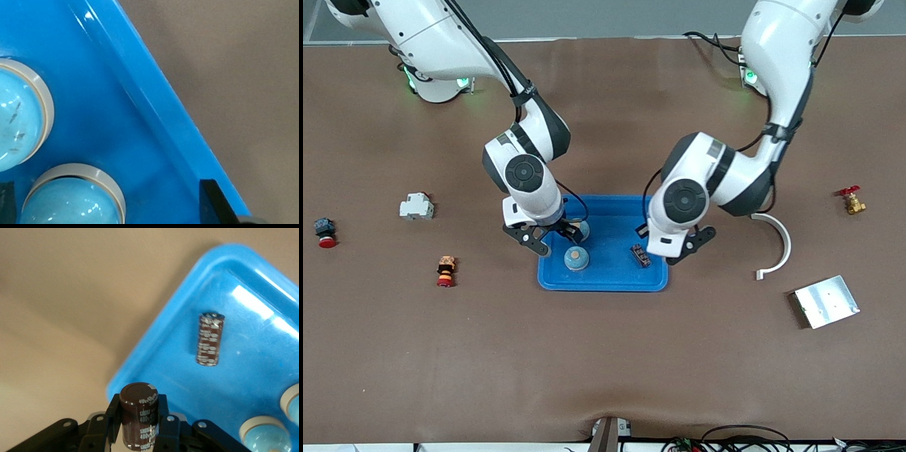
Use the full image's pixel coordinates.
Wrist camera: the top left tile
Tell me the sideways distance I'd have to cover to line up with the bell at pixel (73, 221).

1.8 centimeters to the left, roughly.

